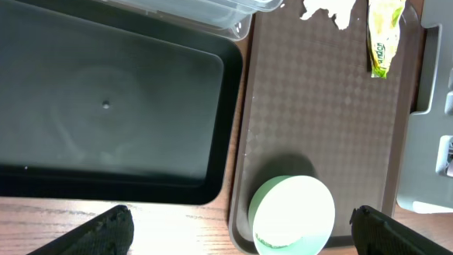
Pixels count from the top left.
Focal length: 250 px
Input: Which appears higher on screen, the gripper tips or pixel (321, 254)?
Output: the gripper tips
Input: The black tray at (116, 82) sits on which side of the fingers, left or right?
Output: left
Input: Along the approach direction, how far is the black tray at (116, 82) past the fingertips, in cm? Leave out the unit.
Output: 19.7
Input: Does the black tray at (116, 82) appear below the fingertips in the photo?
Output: no
